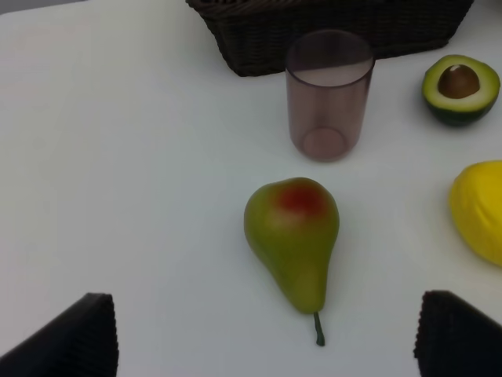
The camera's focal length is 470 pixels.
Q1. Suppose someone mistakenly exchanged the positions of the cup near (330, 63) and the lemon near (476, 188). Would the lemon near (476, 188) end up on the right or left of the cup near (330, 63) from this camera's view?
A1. Left.

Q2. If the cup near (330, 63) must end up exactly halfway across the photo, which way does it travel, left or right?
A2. Left.

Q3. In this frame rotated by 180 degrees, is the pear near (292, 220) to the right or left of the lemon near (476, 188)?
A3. Right.

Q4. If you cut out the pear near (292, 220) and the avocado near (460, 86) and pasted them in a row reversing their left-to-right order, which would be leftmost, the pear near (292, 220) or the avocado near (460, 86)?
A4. The avocado.

